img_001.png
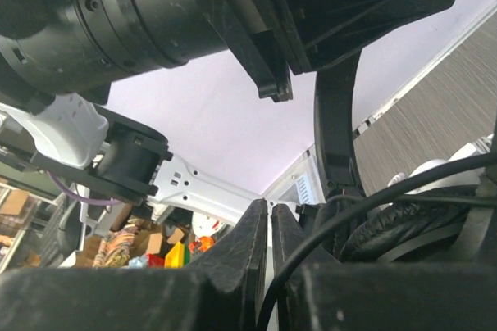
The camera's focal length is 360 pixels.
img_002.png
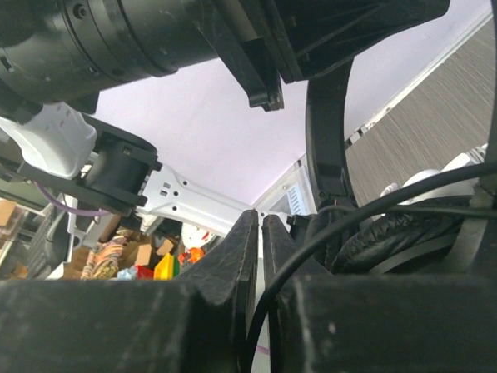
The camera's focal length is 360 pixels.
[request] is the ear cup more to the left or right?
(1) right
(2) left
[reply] (1) right
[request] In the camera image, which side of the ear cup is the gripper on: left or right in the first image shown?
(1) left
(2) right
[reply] (1) left
